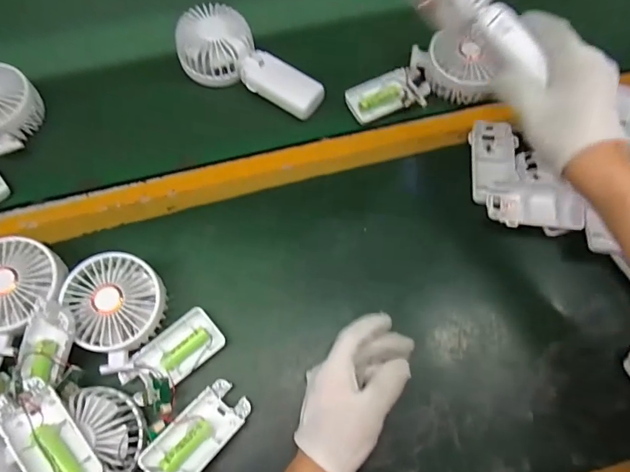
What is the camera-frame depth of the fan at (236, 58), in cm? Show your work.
Edges: (183, 13), (306, 120)
True span across the line of sight: about 18.6 cm
Span in pixels = sqrt((306 - 183)^2 + (120 - 13)^2) = 163 px
Focal length: about 410 px
Distance from the camera = focal length * true span / span in pixels = 410 * 18.6 / 163 = 46.8 cm
